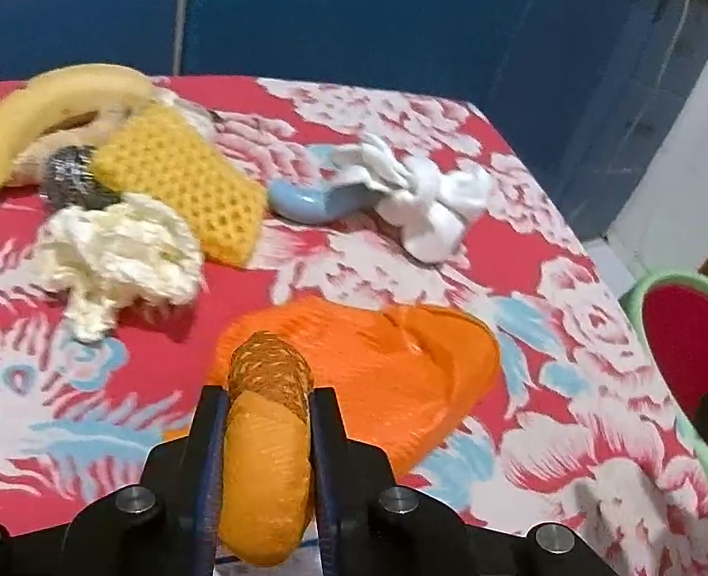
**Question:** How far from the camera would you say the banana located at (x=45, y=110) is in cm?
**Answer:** The camera is 25.2cm from the banana located at (x=45, y=110).

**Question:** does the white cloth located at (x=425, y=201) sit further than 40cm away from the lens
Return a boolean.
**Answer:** False

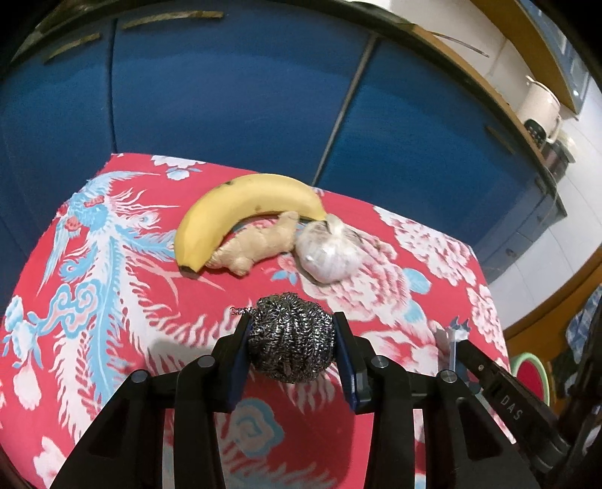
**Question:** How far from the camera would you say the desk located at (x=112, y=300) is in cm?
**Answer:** The camera is 12.7cm from the desk located at (x=112, y=300).

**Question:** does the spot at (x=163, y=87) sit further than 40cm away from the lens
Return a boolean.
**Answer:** False

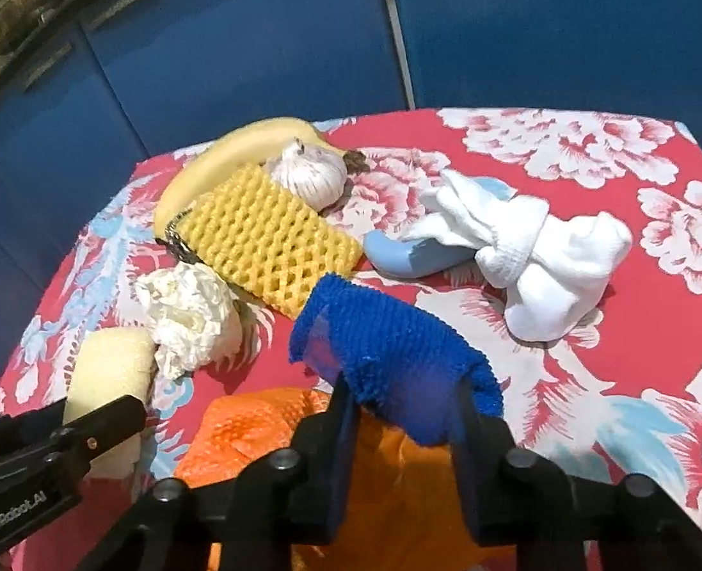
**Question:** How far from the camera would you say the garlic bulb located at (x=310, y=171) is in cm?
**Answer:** The camera is 22.1cm from the garlic bulb located at (x=310, y=171).

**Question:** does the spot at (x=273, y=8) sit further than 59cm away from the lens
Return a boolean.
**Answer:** False

